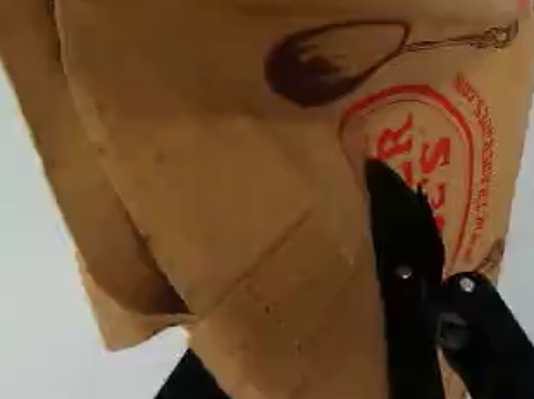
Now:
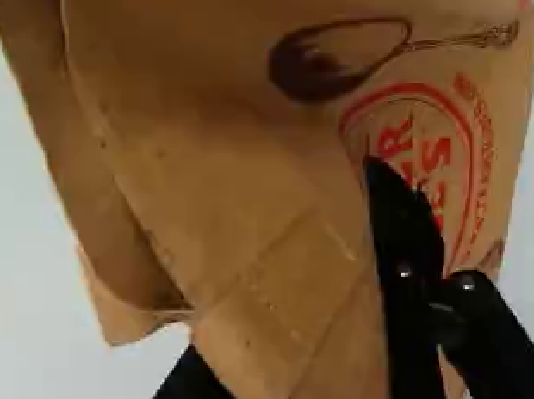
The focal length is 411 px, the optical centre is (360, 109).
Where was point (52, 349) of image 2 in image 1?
out of view
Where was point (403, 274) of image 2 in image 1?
on the gripper
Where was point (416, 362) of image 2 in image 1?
on the gripper
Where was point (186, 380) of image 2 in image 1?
on the gripper
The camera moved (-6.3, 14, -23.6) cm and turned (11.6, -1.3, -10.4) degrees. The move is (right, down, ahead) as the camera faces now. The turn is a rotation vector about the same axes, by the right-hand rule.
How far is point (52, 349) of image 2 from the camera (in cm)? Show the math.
Match in image 1: out of view, so can't triangulate
Estimated depth ≈ 83.4 cm
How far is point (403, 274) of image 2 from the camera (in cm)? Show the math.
Match in image 1: it moves with the camera, so can't triangulate
Estimated depth ≈ 12.9 cm
